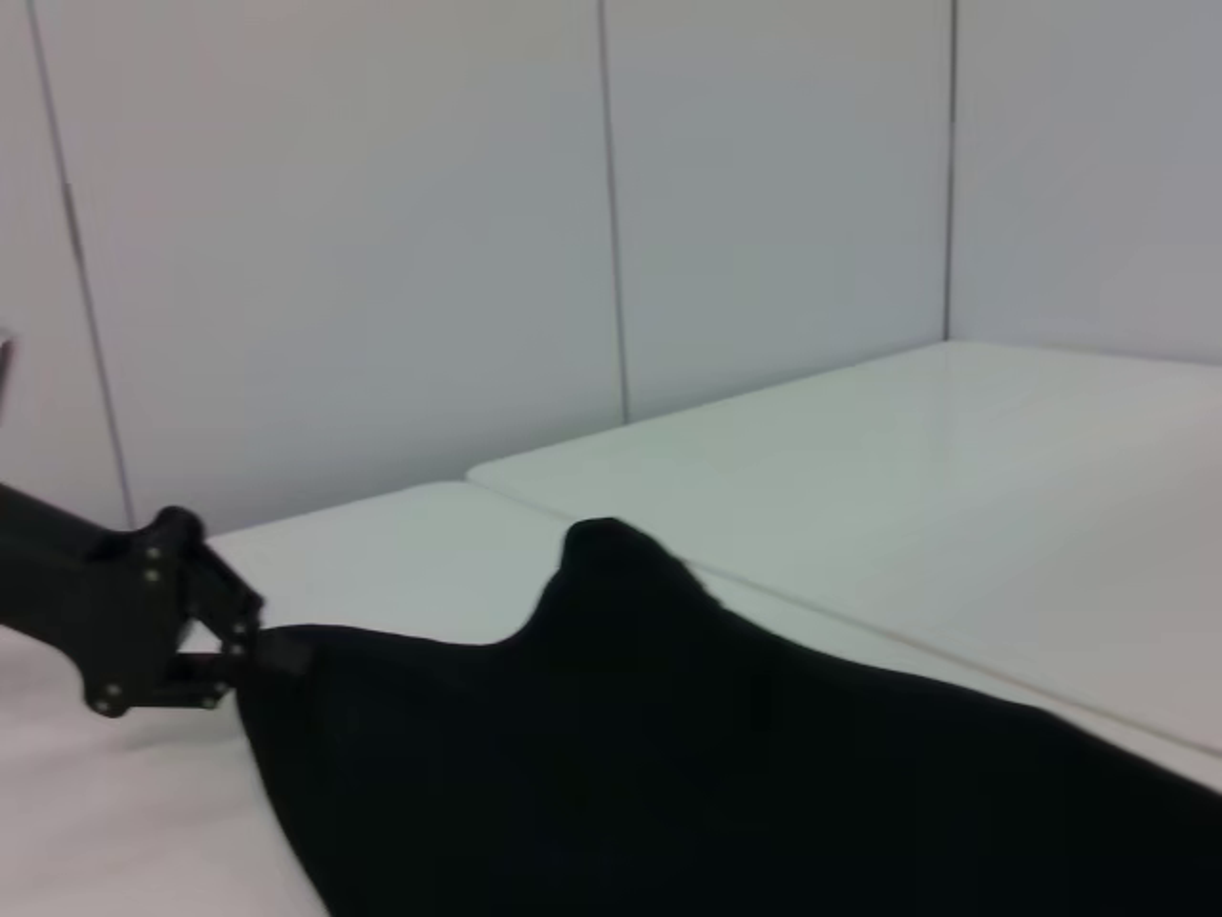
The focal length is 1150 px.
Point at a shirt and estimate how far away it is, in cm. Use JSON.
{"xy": [728, 784], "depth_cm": 40.8}
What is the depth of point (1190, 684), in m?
0.457
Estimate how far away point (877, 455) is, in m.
0.801
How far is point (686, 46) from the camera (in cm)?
90.6
